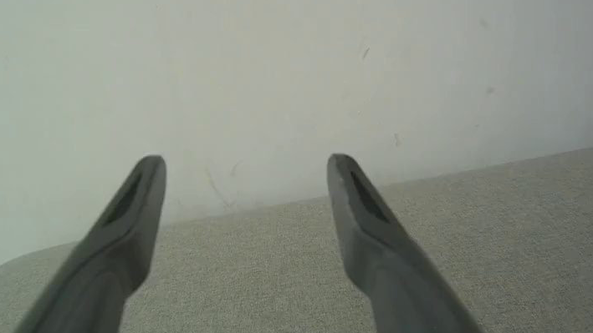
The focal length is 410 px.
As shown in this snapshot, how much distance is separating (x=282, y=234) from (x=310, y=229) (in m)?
0.027

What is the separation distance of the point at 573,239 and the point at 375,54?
0.956 ft

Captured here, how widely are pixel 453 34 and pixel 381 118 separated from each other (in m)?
0.139

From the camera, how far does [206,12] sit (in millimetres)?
475

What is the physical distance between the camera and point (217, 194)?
23.57 inches

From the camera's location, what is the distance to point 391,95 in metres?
0.543

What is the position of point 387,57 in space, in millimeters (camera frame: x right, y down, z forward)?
(116, -138, 518)

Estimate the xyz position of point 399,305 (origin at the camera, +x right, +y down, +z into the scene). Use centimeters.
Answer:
(1.6, 2.2, 7.2)

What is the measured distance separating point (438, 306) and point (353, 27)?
1.551 ft

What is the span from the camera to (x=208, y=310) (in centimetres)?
32.3

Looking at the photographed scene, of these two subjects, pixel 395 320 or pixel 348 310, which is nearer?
pixel 395 320

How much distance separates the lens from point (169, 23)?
478mm

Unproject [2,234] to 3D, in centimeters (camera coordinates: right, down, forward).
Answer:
(-45.4, 10.8, 61.2)

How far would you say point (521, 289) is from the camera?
28.7cm

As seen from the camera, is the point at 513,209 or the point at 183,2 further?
the point at 183,2

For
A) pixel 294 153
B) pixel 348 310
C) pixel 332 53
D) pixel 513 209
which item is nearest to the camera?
pixel 348 310

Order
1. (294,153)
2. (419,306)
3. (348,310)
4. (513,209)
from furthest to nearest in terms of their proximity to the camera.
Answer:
(294,153)
(513,209)
(348,310)
(419,306)

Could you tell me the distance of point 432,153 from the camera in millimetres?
588

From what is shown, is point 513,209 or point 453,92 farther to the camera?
point 453,92

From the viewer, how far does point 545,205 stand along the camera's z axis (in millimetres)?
368

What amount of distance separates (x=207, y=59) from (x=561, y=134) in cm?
49.1

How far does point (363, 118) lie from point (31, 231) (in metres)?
0.525

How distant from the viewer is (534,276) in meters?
0.296
